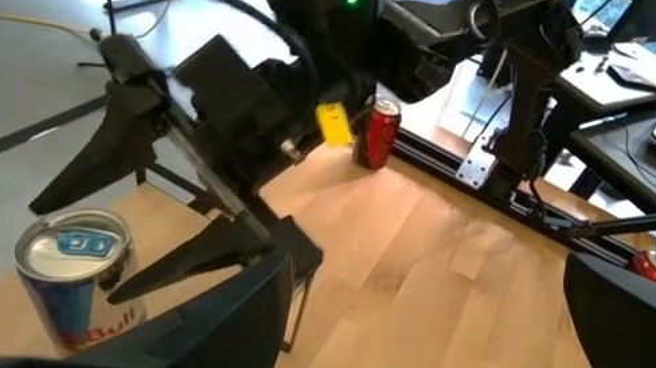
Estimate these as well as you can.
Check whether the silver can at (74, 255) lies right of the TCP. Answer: No
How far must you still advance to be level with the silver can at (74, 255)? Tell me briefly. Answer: About 0.102 metres, forward only.
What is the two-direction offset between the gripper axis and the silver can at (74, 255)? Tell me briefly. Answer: Shift 0.172 metres to the left and 0.051 metres down.
